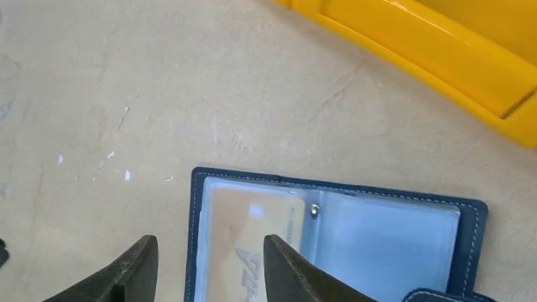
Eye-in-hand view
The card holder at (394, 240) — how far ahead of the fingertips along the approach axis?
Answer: 1 inch
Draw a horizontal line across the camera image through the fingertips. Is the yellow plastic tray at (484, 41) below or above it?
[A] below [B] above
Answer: B
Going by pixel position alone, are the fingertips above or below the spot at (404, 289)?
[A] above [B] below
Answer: A
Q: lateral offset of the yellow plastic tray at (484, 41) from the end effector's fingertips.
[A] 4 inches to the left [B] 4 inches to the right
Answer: B
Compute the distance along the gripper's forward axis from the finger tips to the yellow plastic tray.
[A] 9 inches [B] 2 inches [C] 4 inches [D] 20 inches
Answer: B
